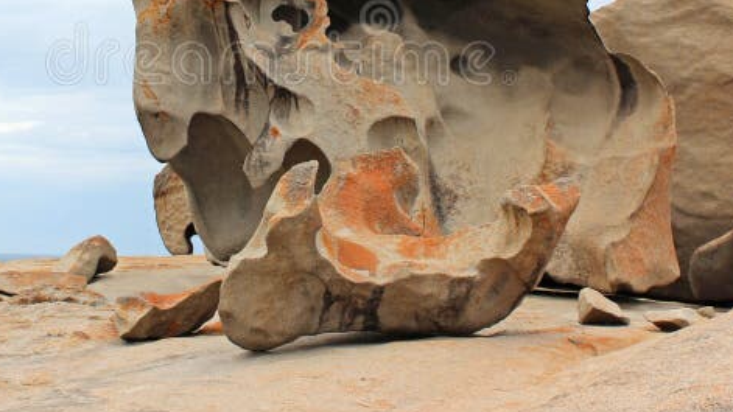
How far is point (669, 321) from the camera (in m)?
4.475
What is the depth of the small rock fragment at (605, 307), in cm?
493.4
